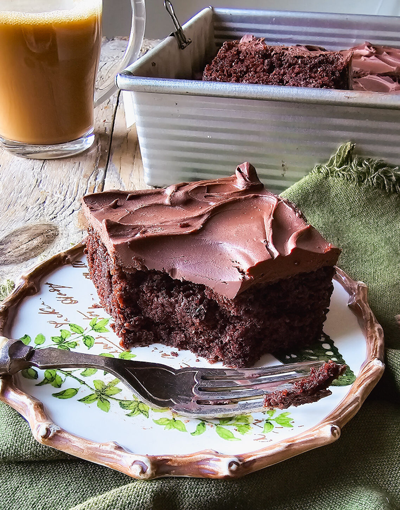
Set the gripper width for the slice of chocolate cake at <209, 267>: how wide is it? (in inches)

2.8

Can you estimate how long the dark chocolate icing swirl at <209, 232> is? (in inches)

3.7

what is distance of the dark chocolate icing swirl at <209, 232> to the camera
(in inches)

12.1

